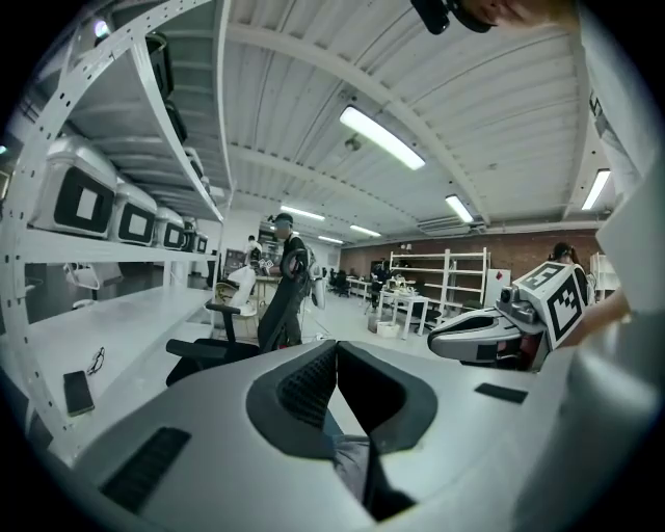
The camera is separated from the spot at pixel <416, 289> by 316.8 centimetres.
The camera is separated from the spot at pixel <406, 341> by 241.3 centimetres.
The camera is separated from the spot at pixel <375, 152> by 205.7 centimetres.
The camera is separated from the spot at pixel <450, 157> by 166.5 centimetres.
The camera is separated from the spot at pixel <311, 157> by 239.6 centimetres.
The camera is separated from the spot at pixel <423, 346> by 220.3 centimetres.
